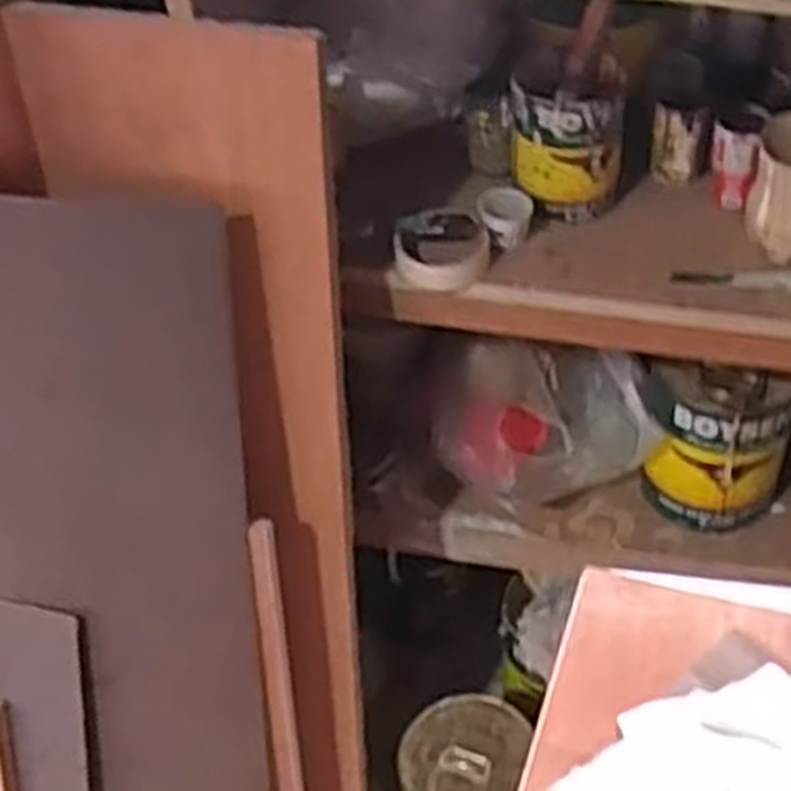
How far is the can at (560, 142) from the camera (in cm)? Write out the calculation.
Opposite edges: (560, 89), (561, 219)
Physical size ≈ 12.5 cm
Size in the image = √((561 − 560)² + (219 − 89)²) = 130 px
Focal length ≈ 1150 px
Distance = focal length × physical size ÷ size in the image = 1150 × 12.5 ÷ 130 = 110.6 cm
